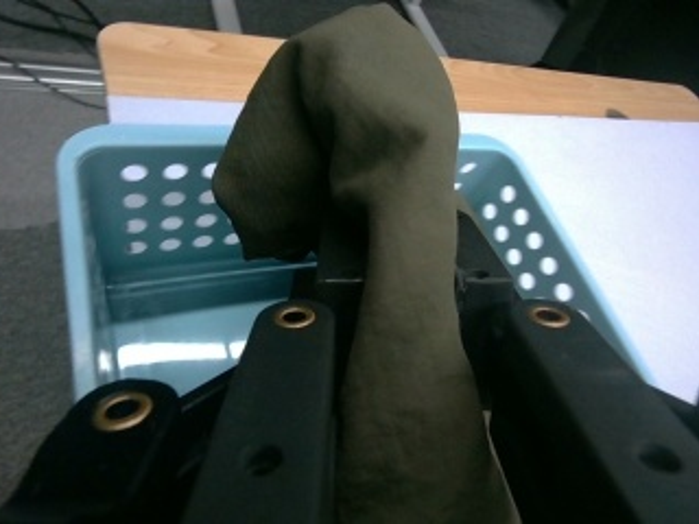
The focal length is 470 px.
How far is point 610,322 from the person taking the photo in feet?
0.691

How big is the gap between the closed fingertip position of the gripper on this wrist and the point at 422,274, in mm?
33

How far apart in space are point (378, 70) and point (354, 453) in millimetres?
71

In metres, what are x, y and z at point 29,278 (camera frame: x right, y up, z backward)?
(-0.590, -0.030, -0.878)

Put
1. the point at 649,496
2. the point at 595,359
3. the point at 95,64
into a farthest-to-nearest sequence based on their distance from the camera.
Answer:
the point at 95,64
the point at 595,359
the point at 649,496

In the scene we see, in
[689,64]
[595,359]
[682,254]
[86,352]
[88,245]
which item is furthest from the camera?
[689,64]

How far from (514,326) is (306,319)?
33mm

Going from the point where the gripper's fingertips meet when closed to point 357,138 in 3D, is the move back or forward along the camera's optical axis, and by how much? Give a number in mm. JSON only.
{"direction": "back", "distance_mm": 21}

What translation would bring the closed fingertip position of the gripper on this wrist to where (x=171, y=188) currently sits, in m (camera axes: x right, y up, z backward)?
(-0.086, 0.037, -0.083)

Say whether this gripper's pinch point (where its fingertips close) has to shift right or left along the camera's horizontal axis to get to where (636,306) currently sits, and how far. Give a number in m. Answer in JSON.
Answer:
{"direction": "right", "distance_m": 0.207}

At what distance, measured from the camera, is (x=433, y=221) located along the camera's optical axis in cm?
8.5

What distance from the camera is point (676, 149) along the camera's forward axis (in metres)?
0.534

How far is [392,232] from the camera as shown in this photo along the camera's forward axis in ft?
0.275

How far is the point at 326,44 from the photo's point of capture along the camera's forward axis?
9.7cm

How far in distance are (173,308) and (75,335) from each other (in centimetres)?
10.2

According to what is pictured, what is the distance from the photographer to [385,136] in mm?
89

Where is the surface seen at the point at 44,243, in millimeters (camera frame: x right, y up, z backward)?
(-589, 36, -920)

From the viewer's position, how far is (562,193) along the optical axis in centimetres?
39.7

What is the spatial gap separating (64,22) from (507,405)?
1522 millimetres

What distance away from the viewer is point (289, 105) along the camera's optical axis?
4.28 inches

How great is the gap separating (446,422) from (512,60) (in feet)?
7.268

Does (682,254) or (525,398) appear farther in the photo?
(682,254)

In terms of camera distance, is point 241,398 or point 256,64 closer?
point 241,398

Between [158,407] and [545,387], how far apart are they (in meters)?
0.050

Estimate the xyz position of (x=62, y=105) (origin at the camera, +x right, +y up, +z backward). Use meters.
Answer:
(-0.665, 0.362, -1.099)

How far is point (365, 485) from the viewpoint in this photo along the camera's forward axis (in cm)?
7.2

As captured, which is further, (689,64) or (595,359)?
(689,64)
